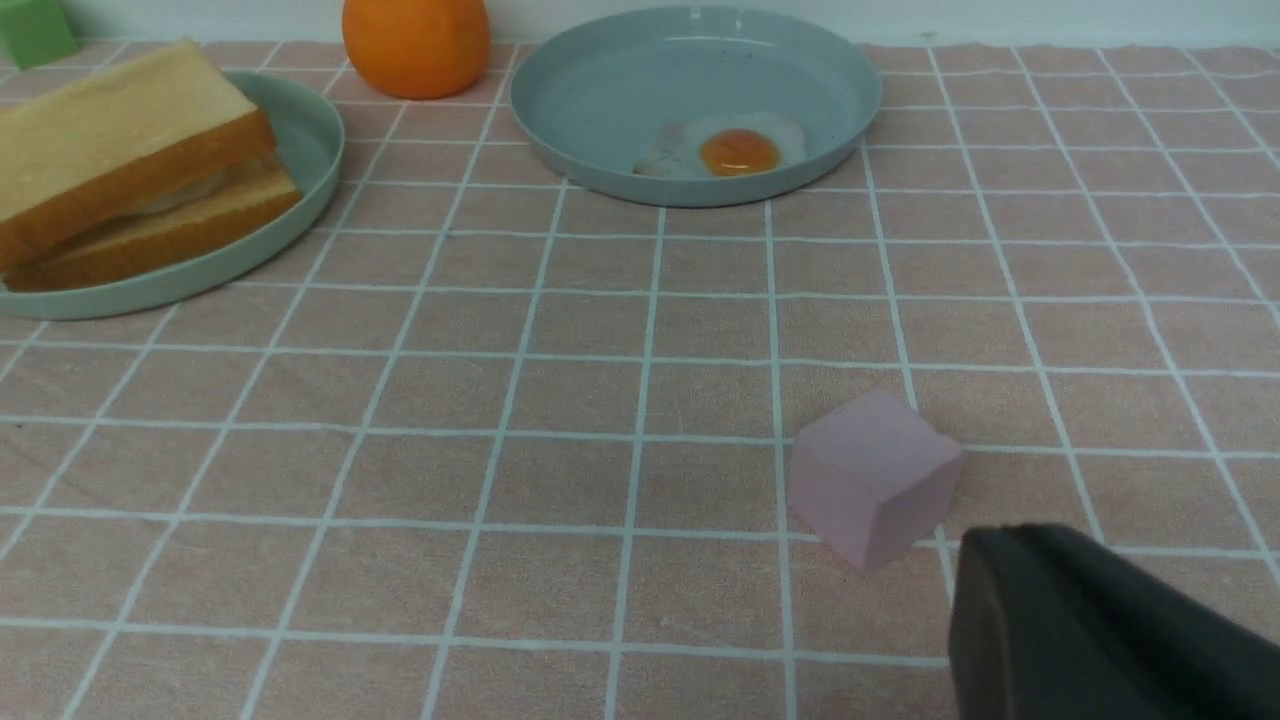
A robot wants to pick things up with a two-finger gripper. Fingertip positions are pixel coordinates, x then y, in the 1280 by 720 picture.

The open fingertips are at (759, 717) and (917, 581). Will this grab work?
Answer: No

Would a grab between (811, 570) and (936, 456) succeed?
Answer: Yes

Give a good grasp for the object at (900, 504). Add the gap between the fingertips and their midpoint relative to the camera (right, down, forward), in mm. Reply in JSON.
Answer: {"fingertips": [[783, 458], [952, 556]], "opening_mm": 59, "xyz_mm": [63, 39, 278]}

